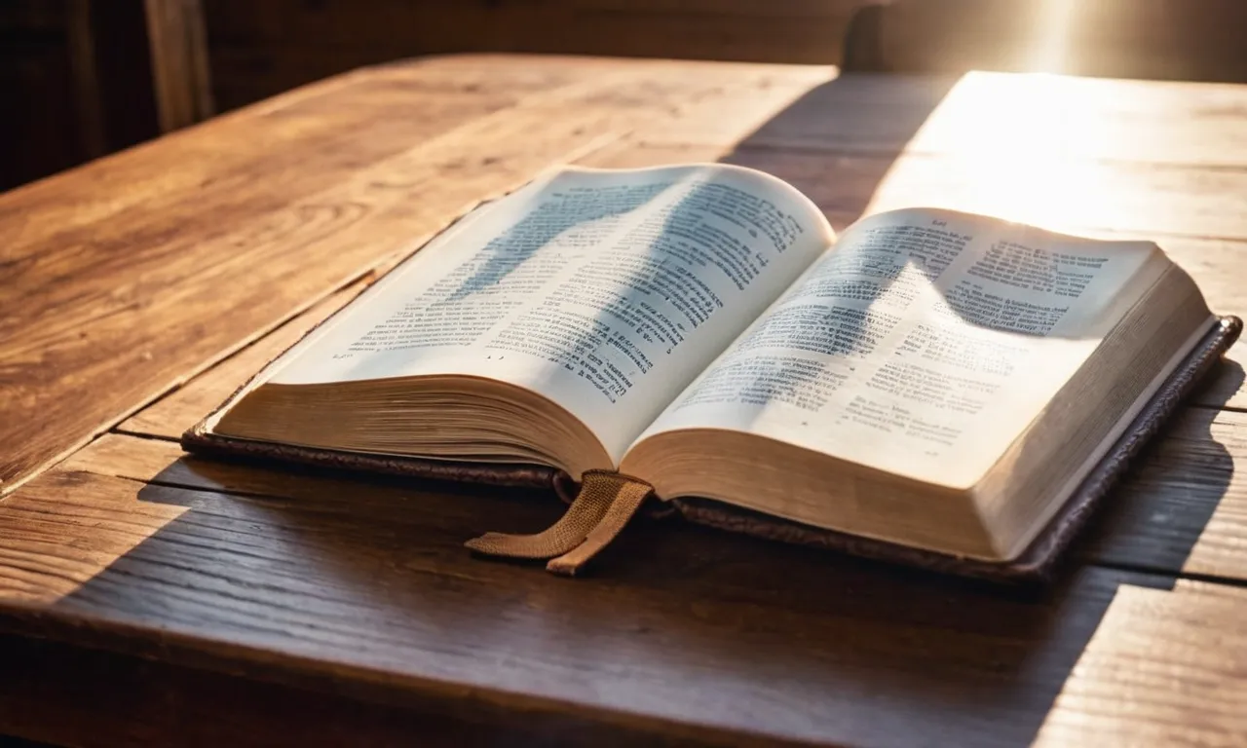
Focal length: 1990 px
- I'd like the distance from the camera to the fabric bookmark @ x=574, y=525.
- Approx. 55 centimeters.
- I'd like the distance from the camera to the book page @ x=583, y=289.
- Approx. 63 centimeters.
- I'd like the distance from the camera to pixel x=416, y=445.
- Approx. 59 centimeters.
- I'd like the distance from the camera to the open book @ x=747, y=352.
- Approx. 59 centimeters.
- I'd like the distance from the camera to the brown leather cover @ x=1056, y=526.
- Approx. 53 centimeters.
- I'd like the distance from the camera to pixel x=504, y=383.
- Approx. 57 centimeters.
